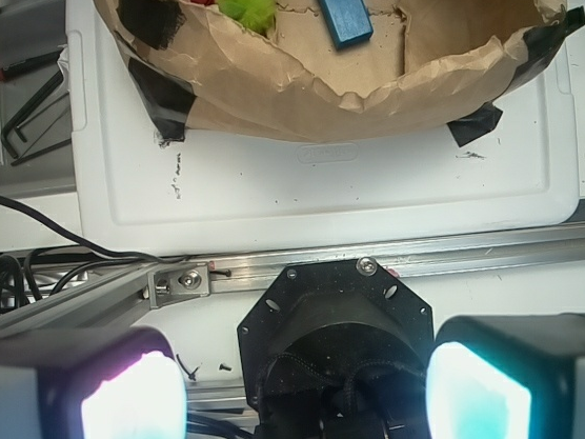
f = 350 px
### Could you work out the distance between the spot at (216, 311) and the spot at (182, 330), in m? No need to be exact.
0.03 metres

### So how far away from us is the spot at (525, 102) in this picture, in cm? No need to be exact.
28 centimetres

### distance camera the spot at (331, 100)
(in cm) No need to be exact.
15 centimetres

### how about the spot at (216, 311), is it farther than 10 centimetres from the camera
yes

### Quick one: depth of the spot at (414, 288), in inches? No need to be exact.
11 inches

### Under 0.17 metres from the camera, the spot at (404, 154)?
no

